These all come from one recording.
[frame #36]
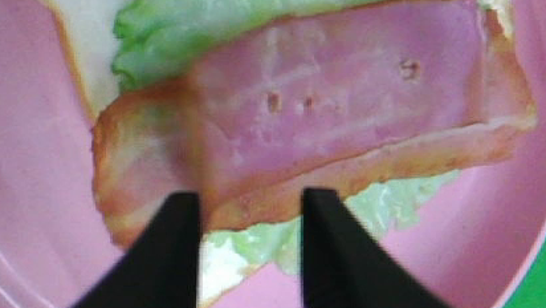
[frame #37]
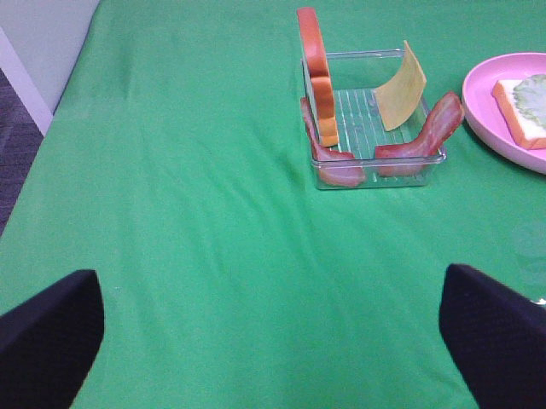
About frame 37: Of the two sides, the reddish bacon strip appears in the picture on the right.
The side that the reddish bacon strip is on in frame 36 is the right.
